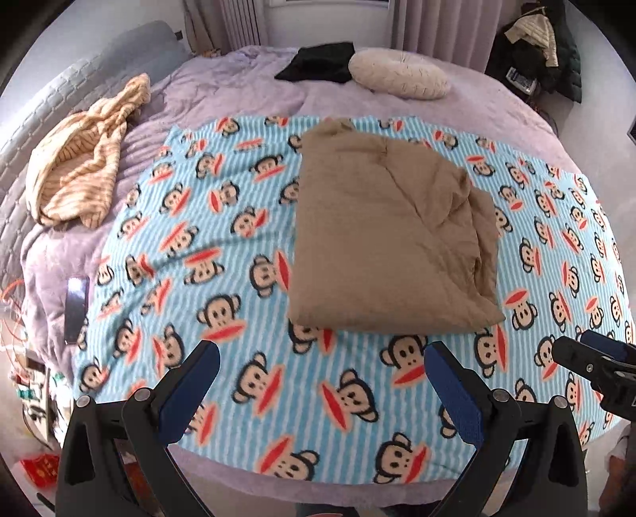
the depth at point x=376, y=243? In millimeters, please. 277
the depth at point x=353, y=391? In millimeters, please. 290
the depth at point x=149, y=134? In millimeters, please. 563
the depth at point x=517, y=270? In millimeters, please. 354
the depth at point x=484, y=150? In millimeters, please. 488
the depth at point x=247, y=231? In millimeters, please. 417
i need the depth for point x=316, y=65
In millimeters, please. 697
